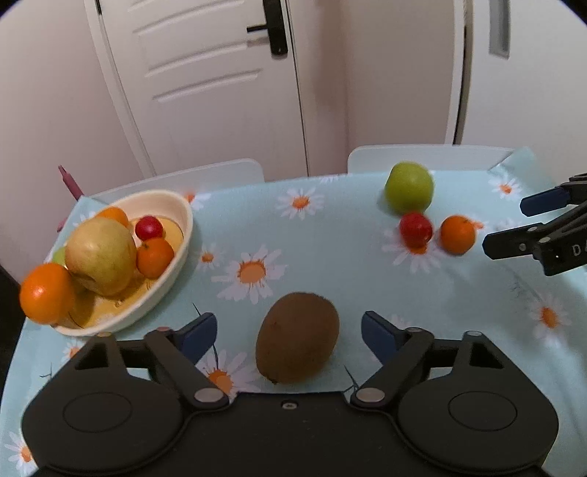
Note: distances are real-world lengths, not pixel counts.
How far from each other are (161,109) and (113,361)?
1256 mm

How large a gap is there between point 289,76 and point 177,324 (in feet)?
3.508

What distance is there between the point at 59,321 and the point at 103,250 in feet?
0.326

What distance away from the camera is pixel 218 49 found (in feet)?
2.731

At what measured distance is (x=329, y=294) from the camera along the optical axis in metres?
0.215

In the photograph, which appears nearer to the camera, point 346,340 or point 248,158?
point 346,340

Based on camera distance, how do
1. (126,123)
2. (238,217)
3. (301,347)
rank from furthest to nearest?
(126,123) → (238,217) → (301,347)

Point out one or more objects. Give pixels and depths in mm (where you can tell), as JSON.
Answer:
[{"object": "yellow apple", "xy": [101, 255], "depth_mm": 184}, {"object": "mandarin", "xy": [457, 235], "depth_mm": 209}, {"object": "red fruit", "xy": [415, 229], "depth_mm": 224}, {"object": "green apple", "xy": [409, 187], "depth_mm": 238}, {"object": "cream bowl", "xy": [184, 227]}]

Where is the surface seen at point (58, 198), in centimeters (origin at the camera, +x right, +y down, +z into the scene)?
(-77.0, -18.5, 64.9)

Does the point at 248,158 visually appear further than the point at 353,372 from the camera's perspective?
Yes

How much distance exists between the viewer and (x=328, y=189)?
1.010ft

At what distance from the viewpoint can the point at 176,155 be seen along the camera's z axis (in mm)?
1170

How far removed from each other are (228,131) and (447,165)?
3.389 ft

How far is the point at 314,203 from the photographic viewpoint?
29.5cm

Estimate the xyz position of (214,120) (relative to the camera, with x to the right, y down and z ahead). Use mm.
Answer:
(-331, -586, 1064)

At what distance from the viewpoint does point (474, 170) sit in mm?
312

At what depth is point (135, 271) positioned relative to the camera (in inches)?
9.75

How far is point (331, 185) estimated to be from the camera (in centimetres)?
31.2
